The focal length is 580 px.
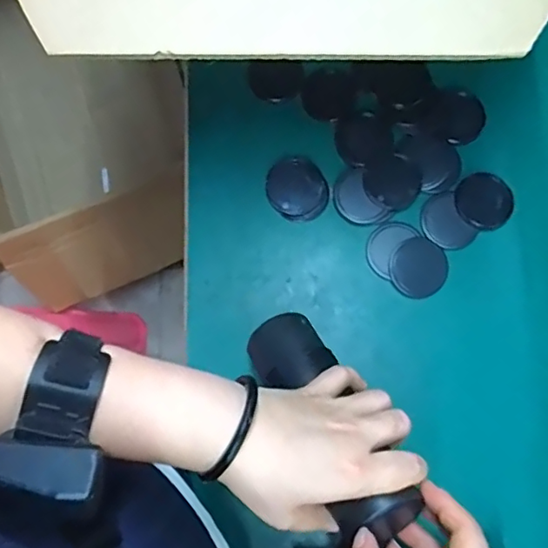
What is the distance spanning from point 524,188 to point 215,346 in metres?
0.310

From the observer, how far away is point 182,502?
408mm

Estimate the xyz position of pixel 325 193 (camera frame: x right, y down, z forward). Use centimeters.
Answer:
(4.6, -7.2, 51.7)

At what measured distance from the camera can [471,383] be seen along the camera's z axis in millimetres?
503

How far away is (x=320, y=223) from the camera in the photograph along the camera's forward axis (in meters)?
0.514

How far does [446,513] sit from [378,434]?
0.188 ft

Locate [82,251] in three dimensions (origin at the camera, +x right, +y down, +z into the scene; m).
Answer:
(-0.315, -0.036, 0.948)

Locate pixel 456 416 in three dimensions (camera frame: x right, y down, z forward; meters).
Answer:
(0.157, 0.122, 0.497)

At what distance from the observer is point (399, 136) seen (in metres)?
0.522

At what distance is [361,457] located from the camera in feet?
1.083

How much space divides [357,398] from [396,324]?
150 mm

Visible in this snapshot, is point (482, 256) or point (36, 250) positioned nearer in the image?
point (482, 256)

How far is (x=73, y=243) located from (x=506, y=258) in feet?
2.216

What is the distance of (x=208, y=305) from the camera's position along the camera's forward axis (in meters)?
0.500

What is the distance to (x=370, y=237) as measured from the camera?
50.9cm

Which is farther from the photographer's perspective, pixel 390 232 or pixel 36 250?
pixel 36 250

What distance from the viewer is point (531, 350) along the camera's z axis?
1.639 feet

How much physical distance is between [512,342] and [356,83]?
0.273m

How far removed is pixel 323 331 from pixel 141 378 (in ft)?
0.747

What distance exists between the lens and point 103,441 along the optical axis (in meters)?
0.292

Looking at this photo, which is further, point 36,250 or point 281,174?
point 36,250
